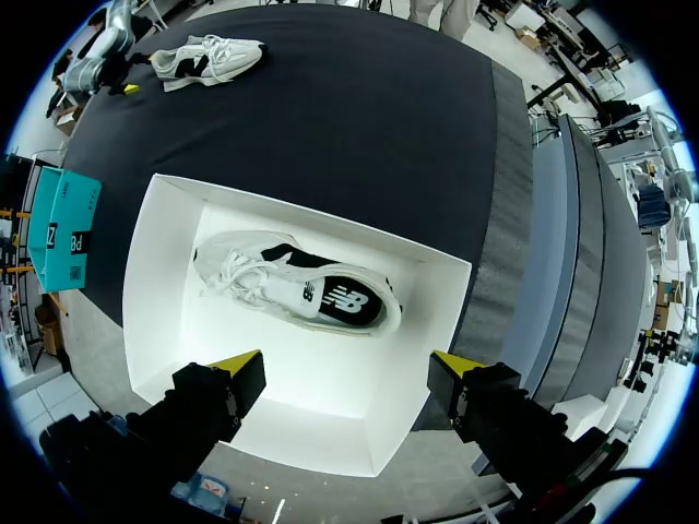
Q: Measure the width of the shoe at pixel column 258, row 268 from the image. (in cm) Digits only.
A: 8.4
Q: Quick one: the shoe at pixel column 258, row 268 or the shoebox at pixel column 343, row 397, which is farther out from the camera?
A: shoebox
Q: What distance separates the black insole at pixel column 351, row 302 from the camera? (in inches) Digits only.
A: 12.0
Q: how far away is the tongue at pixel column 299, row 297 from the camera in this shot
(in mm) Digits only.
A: 258
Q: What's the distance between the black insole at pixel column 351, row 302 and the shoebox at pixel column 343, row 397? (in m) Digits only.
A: 0.181
